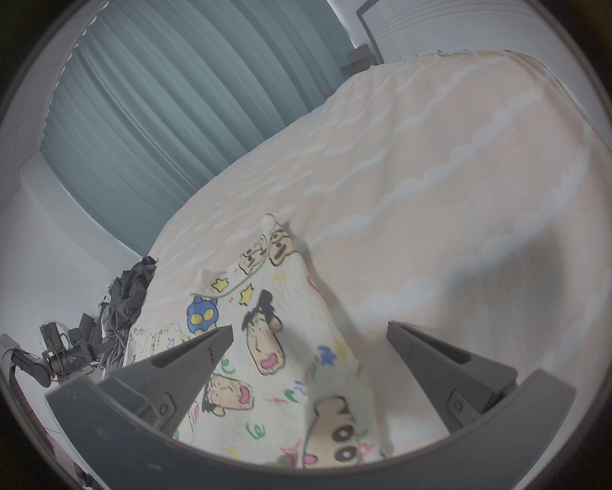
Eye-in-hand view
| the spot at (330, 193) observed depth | 18.7cm. |
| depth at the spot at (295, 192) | 23.3cm. |
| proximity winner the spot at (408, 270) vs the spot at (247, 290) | The spot at (408, 270). |
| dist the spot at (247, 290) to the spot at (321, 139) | 30.7cm. |
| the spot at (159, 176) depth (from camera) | 116.9cm. |
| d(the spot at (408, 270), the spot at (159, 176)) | 191.4cm. |
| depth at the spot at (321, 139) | 29.8cm. |
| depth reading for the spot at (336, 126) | 28.0cm. |
